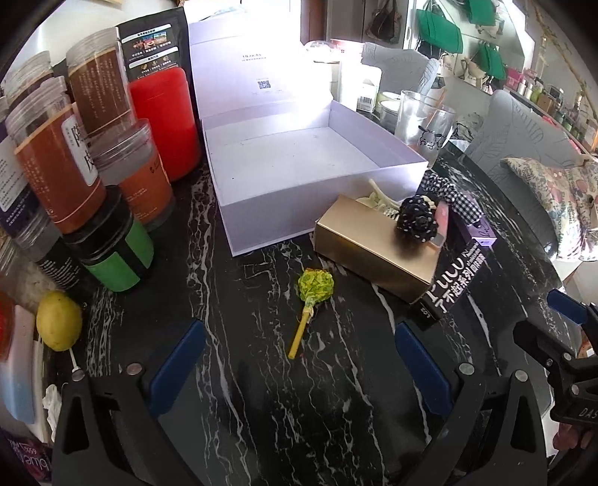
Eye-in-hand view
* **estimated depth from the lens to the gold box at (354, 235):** 170 millimeters
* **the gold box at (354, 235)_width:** 54 millimeters
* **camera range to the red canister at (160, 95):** 178 millimeters
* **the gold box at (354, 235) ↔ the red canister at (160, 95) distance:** 256 millimeters
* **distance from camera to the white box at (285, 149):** 312 millimeters
